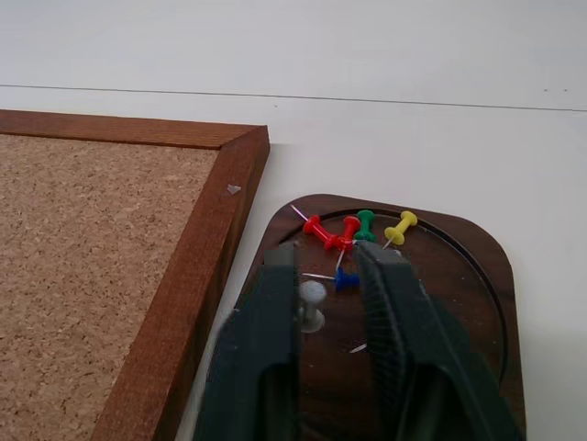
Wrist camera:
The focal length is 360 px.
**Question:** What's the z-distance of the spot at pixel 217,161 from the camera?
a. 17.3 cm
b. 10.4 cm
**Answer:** a.

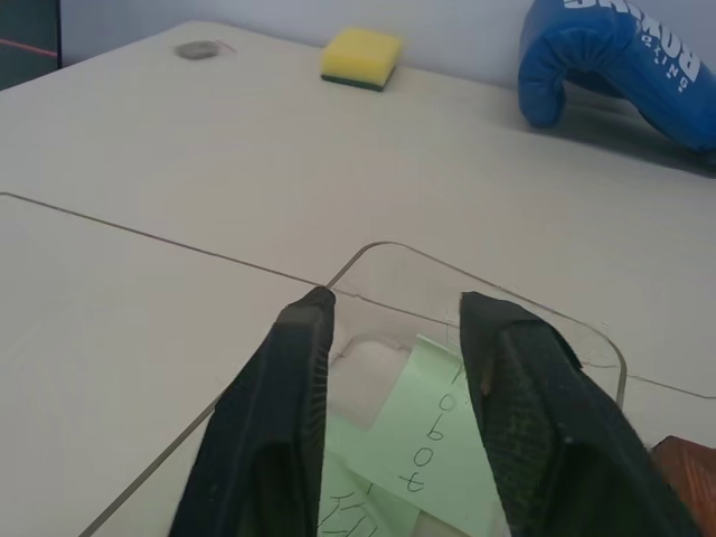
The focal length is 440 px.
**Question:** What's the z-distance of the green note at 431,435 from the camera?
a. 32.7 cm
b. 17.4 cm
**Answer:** b.

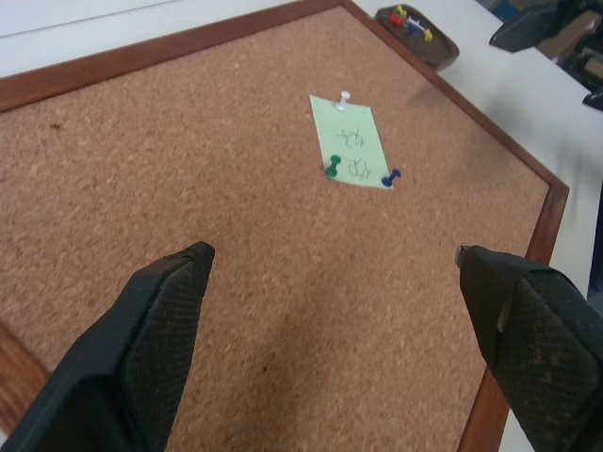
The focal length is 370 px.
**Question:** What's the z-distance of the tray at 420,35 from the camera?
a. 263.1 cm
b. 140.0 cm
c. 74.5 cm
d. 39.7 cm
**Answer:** d.

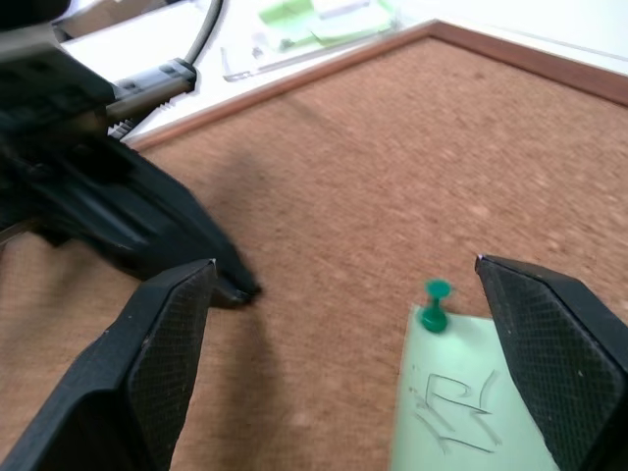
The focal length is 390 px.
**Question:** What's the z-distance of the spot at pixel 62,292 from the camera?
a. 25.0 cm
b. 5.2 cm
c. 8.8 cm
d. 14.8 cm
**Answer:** d.

